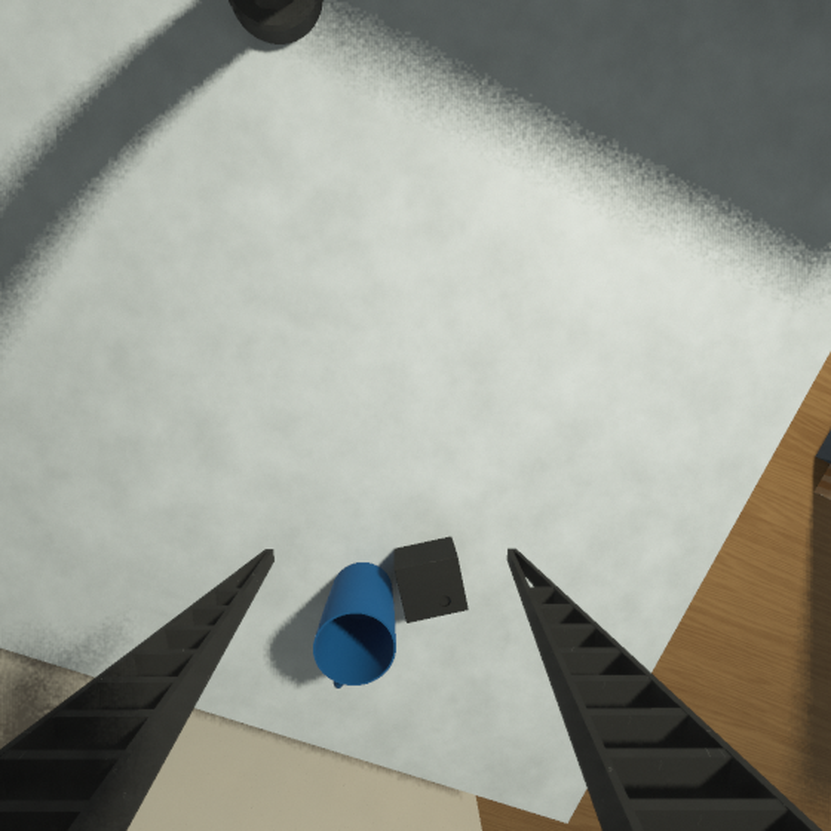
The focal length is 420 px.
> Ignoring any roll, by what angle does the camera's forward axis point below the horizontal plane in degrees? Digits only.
80
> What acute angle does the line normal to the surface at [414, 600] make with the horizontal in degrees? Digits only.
90
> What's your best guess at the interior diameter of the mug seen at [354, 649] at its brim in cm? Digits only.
7.6
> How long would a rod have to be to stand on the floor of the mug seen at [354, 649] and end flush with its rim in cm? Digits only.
9.4
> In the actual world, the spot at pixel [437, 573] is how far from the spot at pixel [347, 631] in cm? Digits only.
12.8
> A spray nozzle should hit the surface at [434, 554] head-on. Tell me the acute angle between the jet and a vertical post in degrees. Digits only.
89
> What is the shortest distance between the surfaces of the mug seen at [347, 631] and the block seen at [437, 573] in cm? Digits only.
1.0
